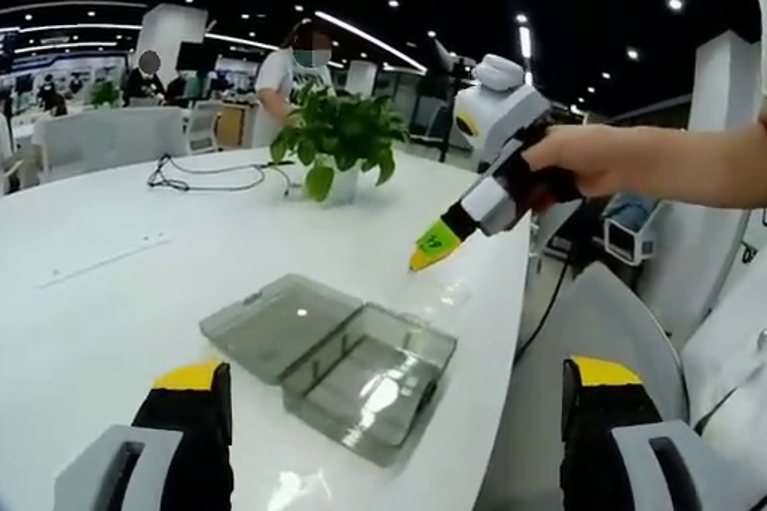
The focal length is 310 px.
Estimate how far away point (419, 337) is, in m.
0.34
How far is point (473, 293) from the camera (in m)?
0.53
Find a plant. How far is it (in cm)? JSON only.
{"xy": [338, 131], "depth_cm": 71.2}
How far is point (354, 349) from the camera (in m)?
0.34
